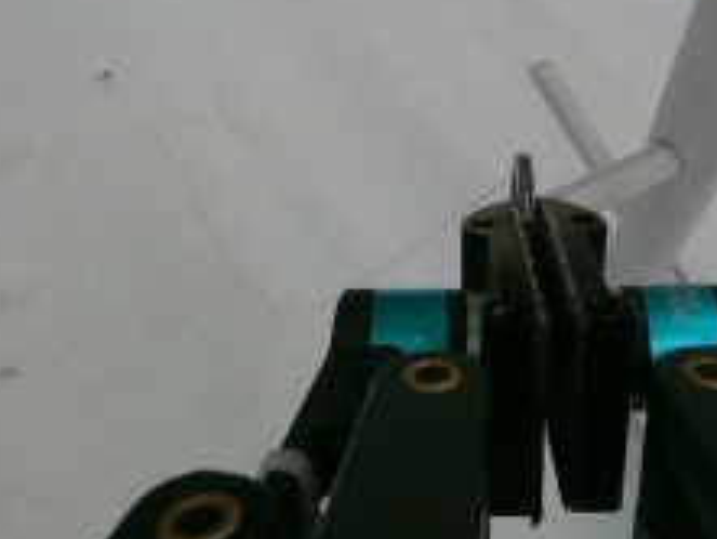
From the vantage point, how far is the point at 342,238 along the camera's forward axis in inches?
11.92

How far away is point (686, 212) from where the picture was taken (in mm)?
157

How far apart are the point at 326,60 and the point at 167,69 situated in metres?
0.078

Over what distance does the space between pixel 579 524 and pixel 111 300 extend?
208mm

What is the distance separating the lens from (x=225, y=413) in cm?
28.6

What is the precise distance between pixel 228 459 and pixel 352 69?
18.0 centimetres

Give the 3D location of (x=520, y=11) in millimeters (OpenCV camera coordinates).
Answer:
(78, -124, 326)

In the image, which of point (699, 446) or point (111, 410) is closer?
point (699, 446)

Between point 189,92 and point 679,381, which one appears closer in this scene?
point 679,381

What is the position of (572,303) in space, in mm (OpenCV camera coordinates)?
(26, 4, 81)

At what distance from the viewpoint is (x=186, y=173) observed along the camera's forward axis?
0.328 m

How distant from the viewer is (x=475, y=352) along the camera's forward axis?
85mm

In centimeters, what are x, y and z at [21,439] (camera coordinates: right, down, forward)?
(-13.1, 6.7, 29.9)

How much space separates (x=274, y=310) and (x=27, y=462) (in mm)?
110

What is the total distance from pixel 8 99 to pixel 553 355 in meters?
0.350

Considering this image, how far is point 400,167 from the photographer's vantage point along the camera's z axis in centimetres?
30.9

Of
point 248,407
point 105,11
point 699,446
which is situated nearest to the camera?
point 699,446

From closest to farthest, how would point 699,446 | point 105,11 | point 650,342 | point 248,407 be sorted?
point 699,446
point 650,342
point 248,407
point 105,11

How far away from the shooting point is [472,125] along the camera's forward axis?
31.0 centimetres

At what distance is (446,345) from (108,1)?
0.351m

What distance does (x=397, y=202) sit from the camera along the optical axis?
0.996ft

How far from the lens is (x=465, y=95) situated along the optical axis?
1.035ft
